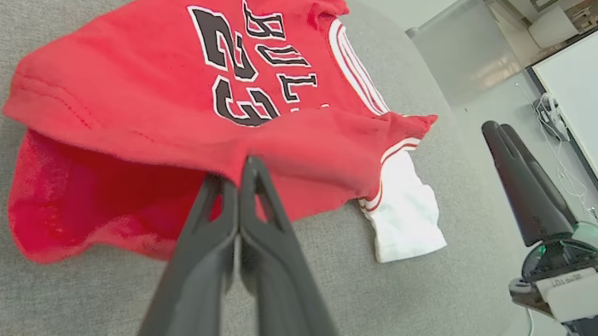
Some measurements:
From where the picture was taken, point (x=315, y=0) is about 43.8 centimeters away.
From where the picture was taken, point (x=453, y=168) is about 58.6 centimeters away.
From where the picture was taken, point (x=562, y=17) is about 398.5 centimeters away.
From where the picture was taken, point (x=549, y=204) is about 27.6 centimeters away.
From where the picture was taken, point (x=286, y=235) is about 8.3 centimeters away.
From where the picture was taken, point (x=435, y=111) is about 63.5 centimeters away.
